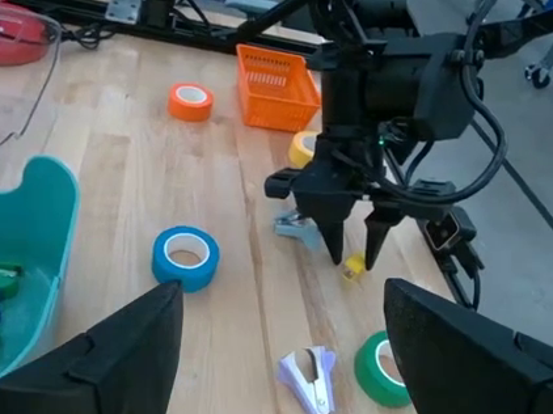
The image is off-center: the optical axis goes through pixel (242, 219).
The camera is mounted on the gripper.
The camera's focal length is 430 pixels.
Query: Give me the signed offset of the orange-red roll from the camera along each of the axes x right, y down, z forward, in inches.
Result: (-2.7, -6.1, 22.4)
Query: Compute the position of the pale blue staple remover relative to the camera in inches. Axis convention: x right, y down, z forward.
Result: (2.4, 0.4, 18.1)
